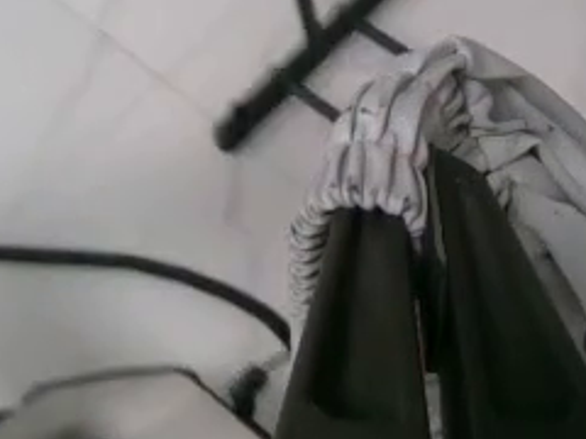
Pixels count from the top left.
the spot at pixel <220, 86> z distance from camera (cm) = 118.9
sensor-to-spot at pixel <106, 140> distance (cm) = 118.1
range to the spot at pixel <1, 349> (cm) = 106.6
camera-to-spot at pixel <3, 342> distance (cm) = 107.1
depth gap the spot at pixel <123, 57> vs the spot at pixel <277, 252> (cm) = 17.5
